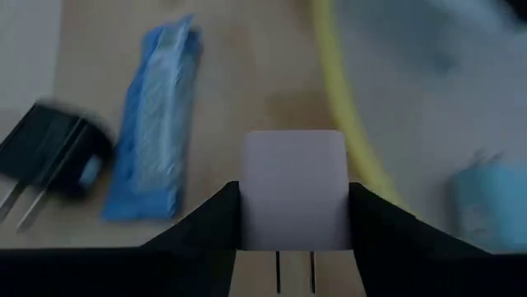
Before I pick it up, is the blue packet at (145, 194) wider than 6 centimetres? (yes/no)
no
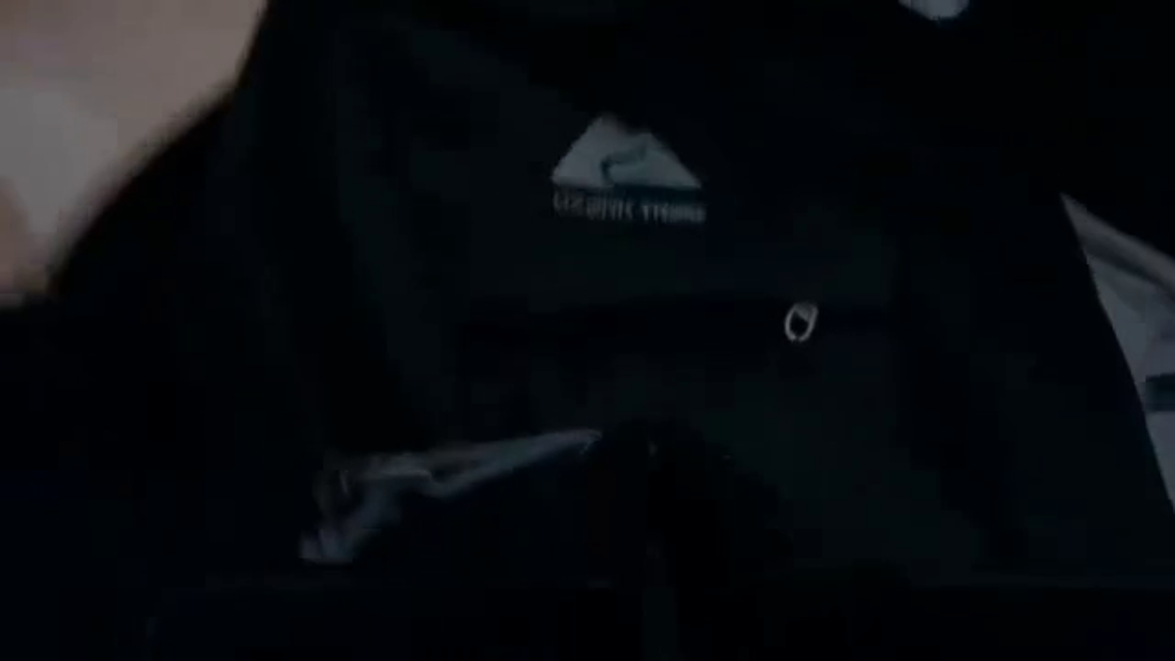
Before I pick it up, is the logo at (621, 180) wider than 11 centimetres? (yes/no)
no
